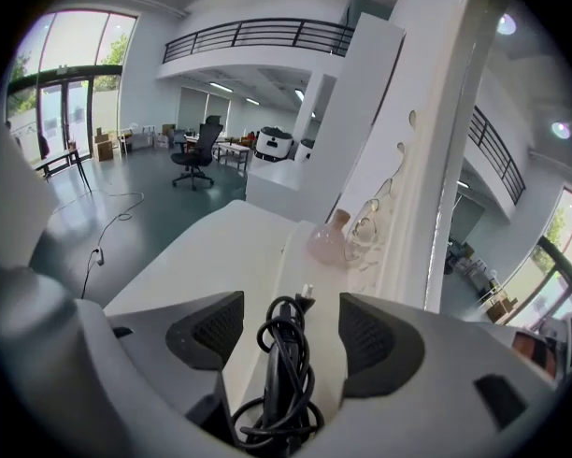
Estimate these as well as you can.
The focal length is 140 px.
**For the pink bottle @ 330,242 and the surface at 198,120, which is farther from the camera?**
The surface at 198,120

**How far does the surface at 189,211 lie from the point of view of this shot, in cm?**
163.2 centimetres

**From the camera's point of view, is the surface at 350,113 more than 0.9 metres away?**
No

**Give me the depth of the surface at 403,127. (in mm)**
265 millimetres

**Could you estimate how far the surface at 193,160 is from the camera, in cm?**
184.1 centimetres

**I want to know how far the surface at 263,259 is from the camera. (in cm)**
36.3 centimetres

